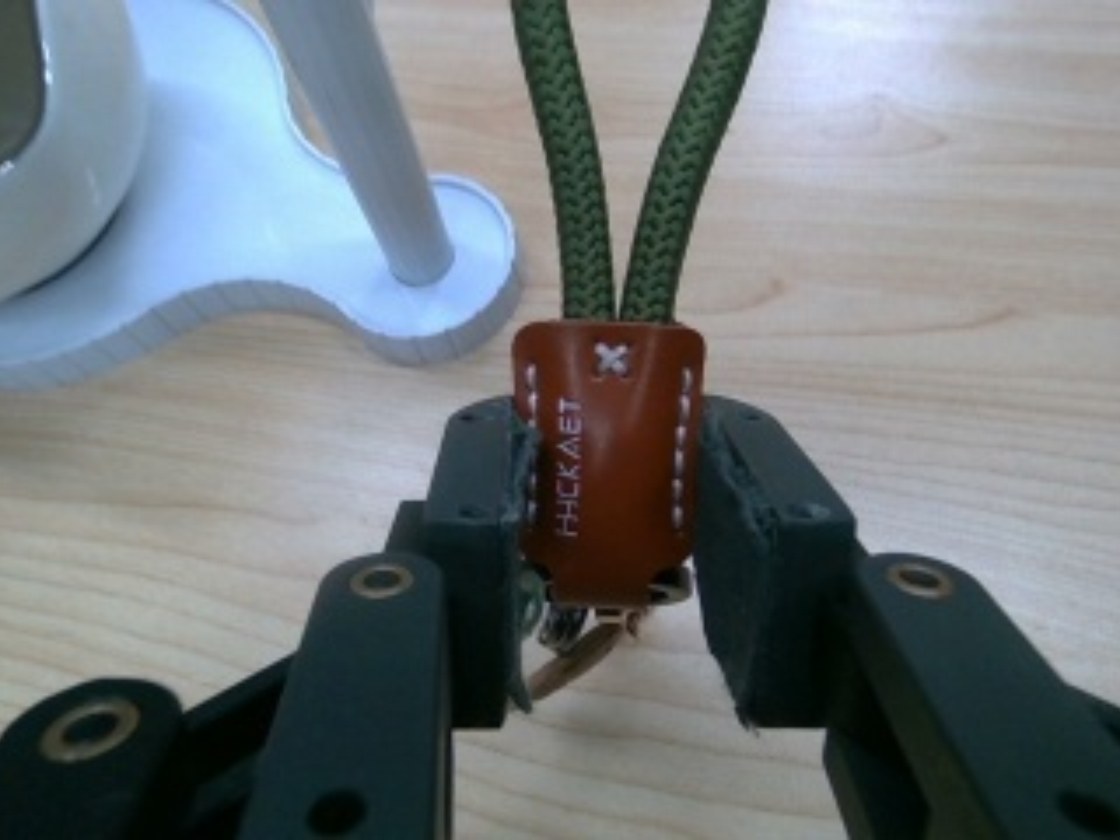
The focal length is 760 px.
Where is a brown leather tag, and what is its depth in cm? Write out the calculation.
Location: (603, 372)
Edges: (609, 323), (609, 603)
Span in pixels = 603 - 323 = 280 px
Real span ~ 3.1 cm
Depth = focal length * real span / span in pixels = 760 * 3.1 / 280 = 8.4 cm
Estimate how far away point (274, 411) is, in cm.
23.0
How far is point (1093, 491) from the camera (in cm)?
19.5
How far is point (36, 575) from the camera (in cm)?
21.7
